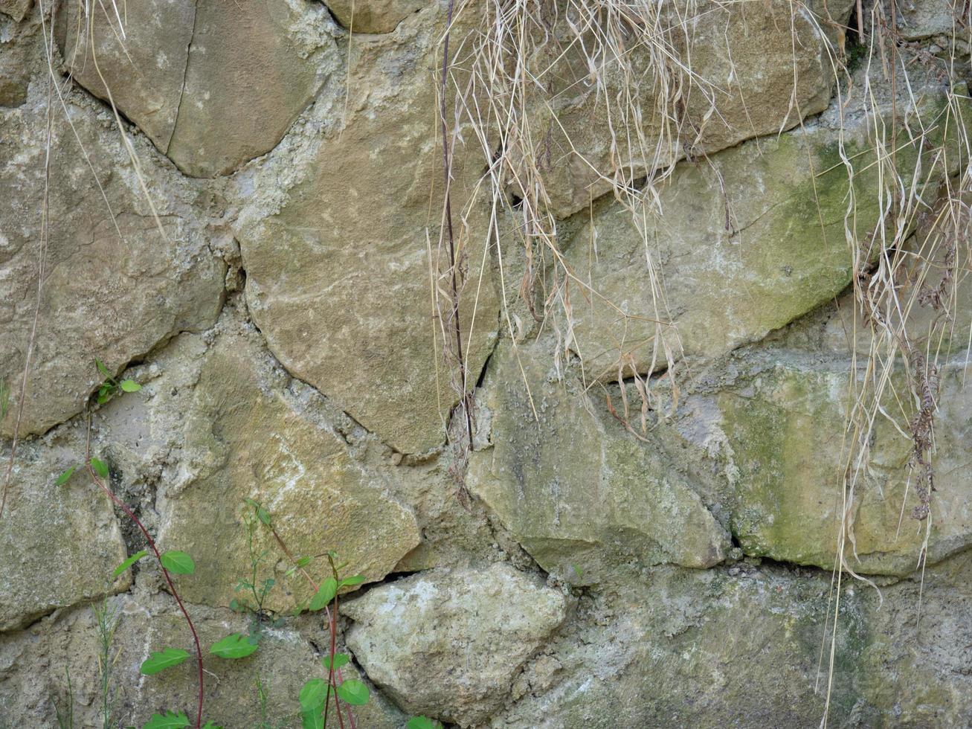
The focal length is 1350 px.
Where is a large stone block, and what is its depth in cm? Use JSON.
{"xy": [738, 242], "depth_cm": 116.9}
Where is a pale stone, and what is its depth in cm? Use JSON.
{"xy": [369, 250], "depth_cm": 117.9}
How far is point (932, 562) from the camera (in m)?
1.175
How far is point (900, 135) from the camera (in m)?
1.142
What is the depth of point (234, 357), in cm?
118.8
